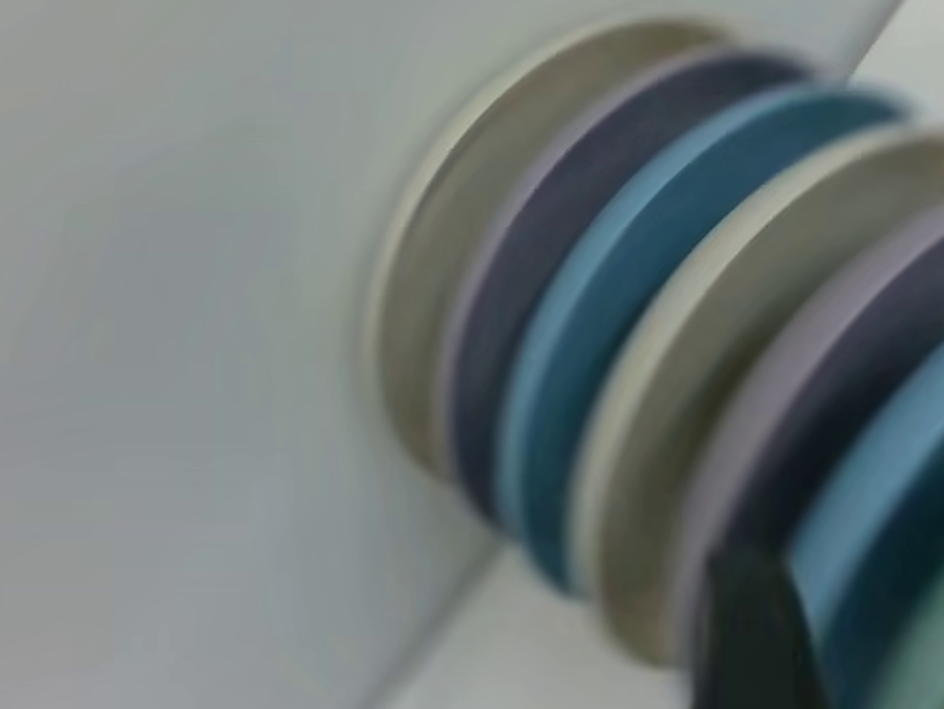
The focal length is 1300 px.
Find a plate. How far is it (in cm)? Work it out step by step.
Position in the image: (726, 302)
Endpoints: (583, 592), (904, 125)
Size in pixels = sqrt((904 - 583)^2 + (592 - 125)^2) = 567 px
Actual size: about 16.6 cm
Distance from the camera = focal length * actual size / size in pixels = 1300 * 16.6 / 567 = 38.1 cm
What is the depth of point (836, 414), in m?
0.339
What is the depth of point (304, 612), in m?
0.508
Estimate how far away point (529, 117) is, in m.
0.424
